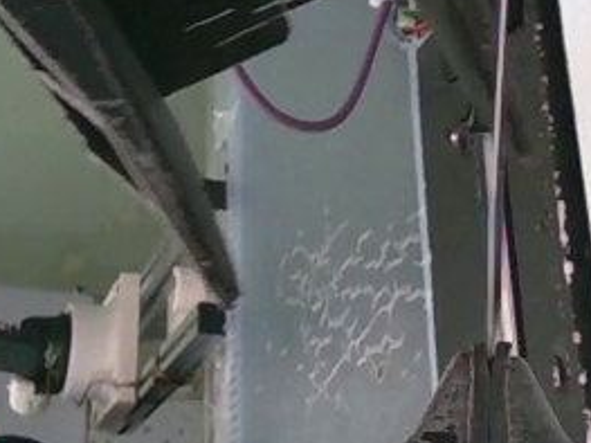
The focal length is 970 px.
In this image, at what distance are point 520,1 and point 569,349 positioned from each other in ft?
0.596

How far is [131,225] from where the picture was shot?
208.0cm

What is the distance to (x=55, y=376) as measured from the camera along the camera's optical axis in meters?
1.139

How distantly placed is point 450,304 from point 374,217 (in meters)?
0.123

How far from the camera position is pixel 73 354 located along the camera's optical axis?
1131mm

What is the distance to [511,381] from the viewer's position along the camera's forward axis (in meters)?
0.127

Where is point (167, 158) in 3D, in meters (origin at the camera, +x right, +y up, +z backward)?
(-0.025, 0.012, -0.206)

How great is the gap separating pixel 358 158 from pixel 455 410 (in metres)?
0.534

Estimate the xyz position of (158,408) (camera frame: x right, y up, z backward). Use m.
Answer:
(-0.144, -0.205, -1.104)

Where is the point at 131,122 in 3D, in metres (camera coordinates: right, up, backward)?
(-0.031, 0.019, -0.204)

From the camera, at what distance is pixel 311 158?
73.3cm

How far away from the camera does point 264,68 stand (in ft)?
2.912

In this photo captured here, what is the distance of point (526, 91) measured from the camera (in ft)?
1.514

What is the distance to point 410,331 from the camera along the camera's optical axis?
540mm

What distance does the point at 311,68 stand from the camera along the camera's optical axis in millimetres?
765
